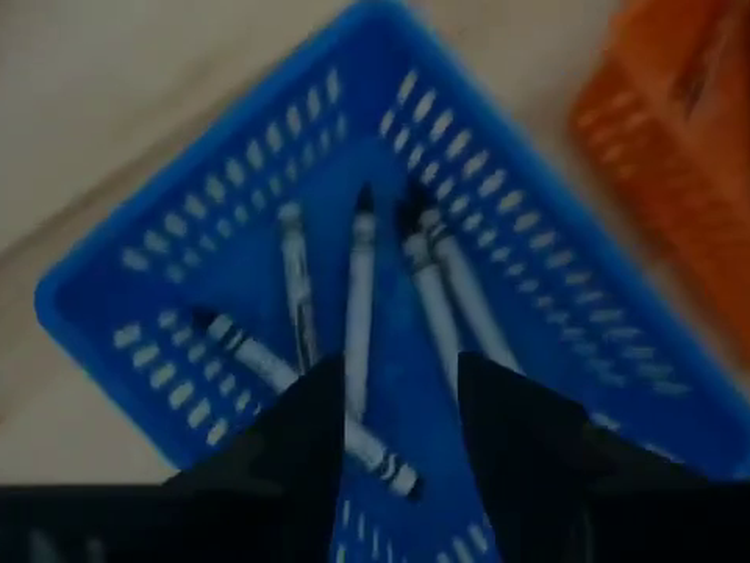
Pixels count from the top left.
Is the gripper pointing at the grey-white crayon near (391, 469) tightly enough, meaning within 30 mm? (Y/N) N
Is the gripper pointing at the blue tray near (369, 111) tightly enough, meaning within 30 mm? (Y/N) N
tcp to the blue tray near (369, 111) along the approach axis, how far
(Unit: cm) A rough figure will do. about 7 cm
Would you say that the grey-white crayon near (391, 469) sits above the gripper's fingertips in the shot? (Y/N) N
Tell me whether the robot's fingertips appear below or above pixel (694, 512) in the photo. above
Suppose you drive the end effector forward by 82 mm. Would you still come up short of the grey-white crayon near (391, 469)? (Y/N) N
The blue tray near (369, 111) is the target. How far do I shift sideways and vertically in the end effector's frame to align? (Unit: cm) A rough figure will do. left by 1 cm, then up by 5 cm
